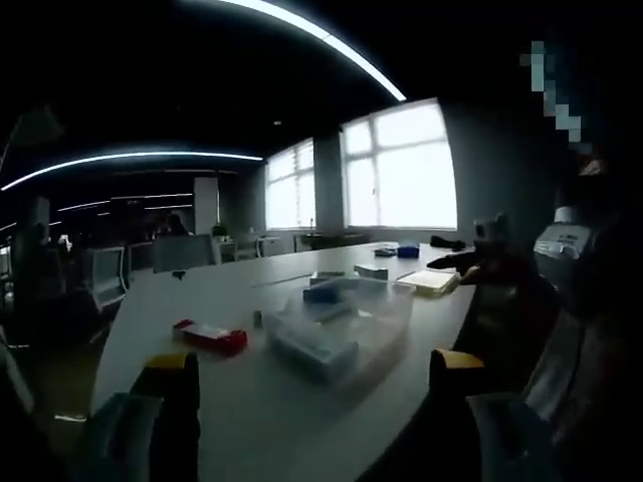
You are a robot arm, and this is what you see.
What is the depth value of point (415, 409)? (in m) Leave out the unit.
0.16
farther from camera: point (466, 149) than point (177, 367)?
Yep.
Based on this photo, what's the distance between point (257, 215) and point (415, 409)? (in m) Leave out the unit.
5.73
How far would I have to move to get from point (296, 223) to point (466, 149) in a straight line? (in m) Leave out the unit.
3.47
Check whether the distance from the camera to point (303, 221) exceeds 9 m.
Nope.
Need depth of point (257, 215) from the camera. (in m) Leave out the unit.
5.47
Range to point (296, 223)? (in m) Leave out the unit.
4.44
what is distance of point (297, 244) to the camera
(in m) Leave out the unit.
3.79
